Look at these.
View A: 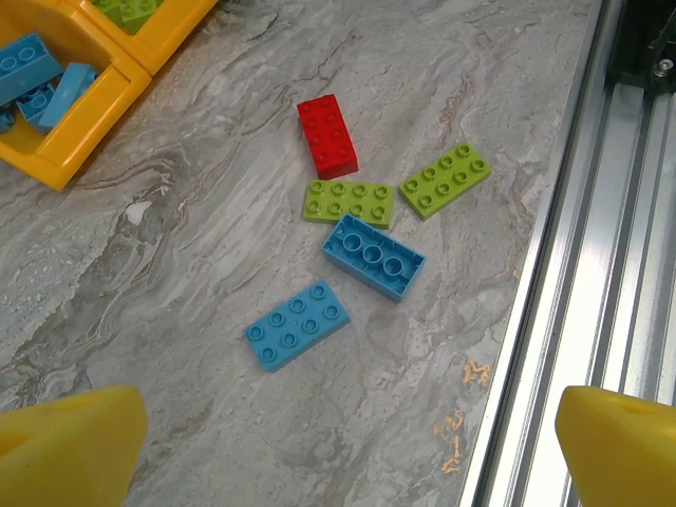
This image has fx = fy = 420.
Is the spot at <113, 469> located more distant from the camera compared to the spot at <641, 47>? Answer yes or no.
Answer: No
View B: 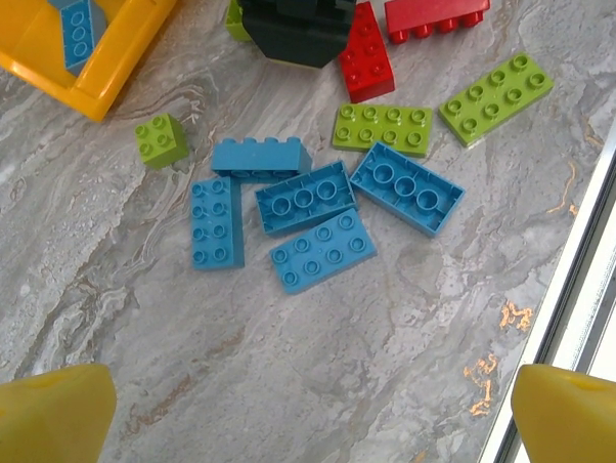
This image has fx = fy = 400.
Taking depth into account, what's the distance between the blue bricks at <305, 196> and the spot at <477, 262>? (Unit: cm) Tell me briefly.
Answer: Roughly 11.8 cm in a straight line.
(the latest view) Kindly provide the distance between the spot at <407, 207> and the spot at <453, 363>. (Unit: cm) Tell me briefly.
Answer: roughly 10.0 cm
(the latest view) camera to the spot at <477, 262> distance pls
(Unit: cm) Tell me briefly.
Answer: Depth: 25.0 cm.
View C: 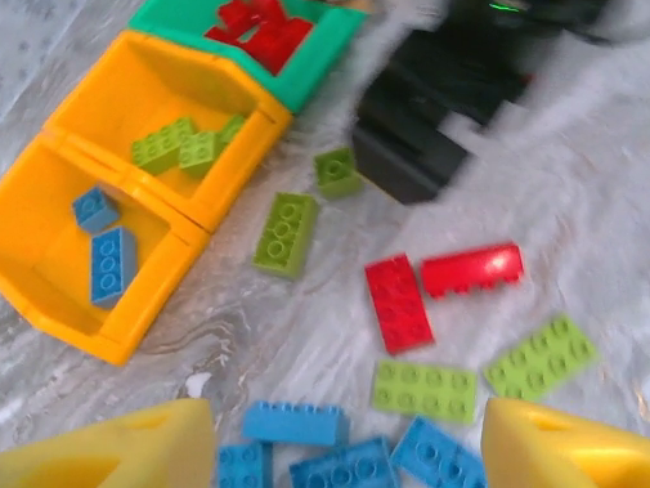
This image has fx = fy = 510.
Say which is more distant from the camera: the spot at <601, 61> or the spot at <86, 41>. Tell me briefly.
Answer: Probably the spot at <86, 41>.
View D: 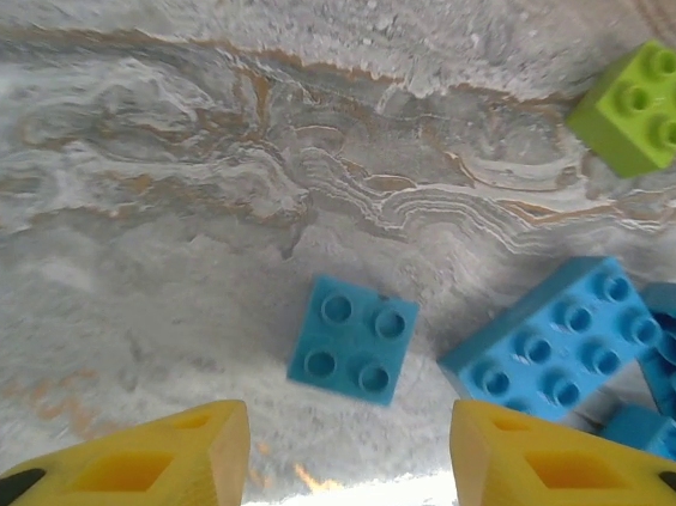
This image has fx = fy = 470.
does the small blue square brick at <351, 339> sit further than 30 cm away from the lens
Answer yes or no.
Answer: No
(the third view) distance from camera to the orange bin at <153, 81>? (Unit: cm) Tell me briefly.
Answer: Approximately 49.6 cm.
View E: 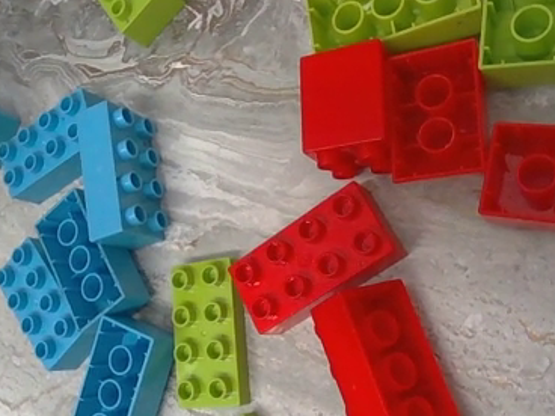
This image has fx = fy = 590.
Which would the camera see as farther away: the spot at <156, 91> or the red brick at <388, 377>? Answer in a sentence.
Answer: It would be the spot at <156, 91>.
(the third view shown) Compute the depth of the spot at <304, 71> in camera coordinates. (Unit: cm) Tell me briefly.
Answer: Around 42.5 cm.
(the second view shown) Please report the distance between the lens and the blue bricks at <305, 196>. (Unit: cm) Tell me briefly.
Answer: Maybe 27.1 cm.
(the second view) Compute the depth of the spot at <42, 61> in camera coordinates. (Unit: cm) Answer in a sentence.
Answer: I'd say 37.9 cm.
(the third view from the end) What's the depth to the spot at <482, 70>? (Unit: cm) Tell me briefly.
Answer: 22.6 cm or so.
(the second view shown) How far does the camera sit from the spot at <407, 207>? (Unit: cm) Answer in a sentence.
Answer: I'd say 25.7 cm.
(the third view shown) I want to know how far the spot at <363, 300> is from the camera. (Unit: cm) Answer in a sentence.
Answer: The spot at <363, 300> sits about 36.8 cm away.
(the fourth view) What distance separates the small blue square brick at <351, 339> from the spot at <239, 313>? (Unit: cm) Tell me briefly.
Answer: About 3.9 cm, straight-line.
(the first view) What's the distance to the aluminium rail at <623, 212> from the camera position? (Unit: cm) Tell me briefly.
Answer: 29.5 cm, roughly.
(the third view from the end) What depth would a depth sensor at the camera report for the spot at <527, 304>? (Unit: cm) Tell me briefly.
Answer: Close to 33.0 cm.
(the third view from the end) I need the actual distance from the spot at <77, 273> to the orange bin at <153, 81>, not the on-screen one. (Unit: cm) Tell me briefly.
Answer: Somewhere around 19.7 cm.
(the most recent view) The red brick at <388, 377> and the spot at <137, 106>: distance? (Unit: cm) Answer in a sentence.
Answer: I'd say 18.9 cm.
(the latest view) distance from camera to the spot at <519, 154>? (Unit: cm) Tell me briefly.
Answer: 20.0 cm, roughly.
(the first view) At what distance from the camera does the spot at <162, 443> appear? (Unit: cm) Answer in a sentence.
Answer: Its depth is about 26.9 cm.
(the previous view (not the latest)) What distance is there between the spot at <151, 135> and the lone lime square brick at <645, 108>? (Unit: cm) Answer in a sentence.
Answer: I get 15.8 cm.
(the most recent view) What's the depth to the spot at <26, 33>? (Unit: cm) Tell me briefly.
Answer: Approximately 35.6 cm.
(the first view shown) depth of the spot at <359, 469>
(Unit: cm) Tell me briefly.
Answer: 25.4 cm from the camera.
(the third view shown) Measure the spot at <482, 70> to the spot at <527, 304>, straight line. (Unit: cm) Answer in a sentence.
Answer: It's about 17.0 cm.
